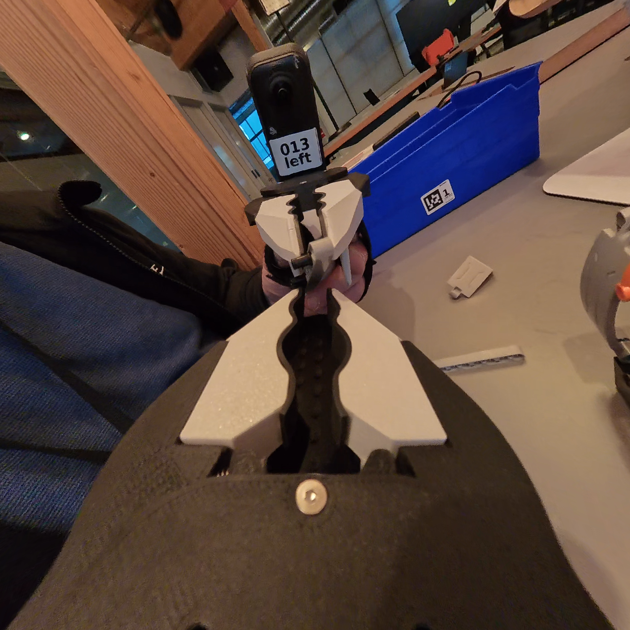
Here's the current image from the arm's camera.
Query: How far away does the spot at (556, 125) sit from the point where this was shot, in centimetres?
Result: About 38.2cm from the camera.
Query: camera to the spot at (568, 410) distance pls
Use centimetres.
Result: Looks like 14.7cm.
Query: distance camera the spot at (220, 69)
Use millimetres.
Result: 4574mm.
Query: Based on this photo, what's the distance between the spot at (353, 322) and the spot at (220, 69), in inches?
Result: It's about 251.5in.
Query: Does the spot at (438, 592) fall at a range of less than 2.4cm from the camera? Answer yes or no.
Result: no
